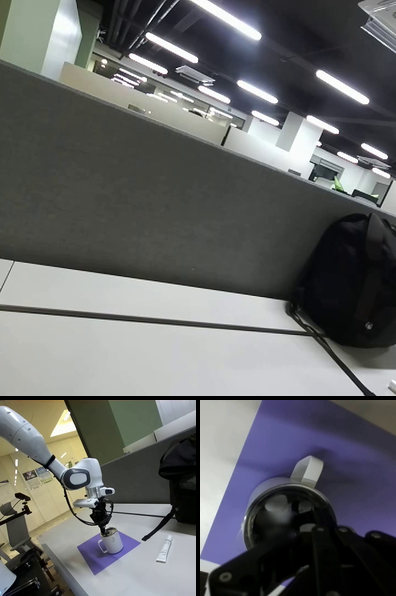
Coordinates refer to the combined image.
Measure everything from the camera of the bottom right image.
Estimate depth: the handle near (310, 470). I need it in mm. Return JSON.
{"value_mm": 191}
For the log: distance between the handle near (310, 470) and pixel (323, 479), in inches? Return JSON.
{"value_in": 3}
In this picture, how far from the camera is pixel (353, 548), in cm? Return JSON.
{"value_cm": 10}
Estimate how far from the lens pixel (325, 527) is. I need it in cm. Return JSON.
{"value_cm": 13}
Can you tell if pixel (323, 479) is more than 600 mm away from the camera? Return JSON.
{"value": false}
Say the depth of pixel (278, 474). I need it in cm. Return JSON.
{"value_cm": 26}
